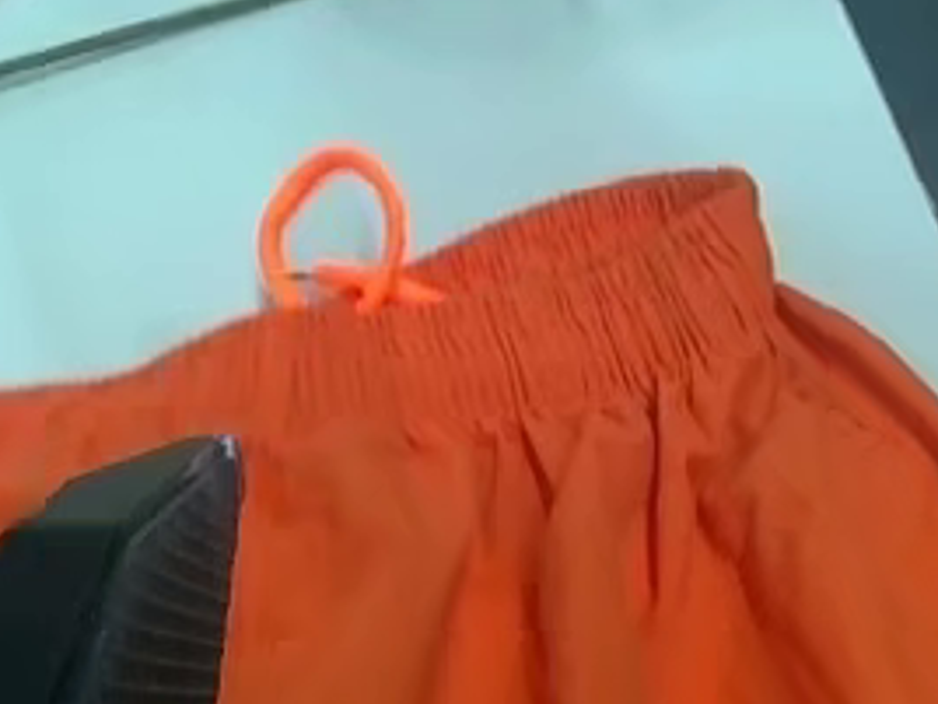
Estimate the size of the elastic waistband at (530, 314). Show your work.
Physical size ≈ 10.6 cm
Endpoints: (161, 415), (769, 249)
Size in the image = √((769 - 161)² + (415 - 249)²) = 630 px
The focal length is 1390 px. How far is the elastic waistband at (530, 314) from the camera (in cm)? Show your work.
Distance from the camera = focal length × physical size / size in the image = 1390 × 10.6 / 630 = 23.4 cm
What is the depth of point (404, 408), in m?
0.231
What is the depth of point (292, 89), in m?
0.340
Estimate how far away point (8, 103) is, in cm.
34.6
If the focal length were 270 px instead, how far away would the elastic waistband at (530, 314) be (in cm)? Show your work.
Distance from the camera = focal length × physical size / size in the image = 270 × 10.6 / 630 = 4.5 cm
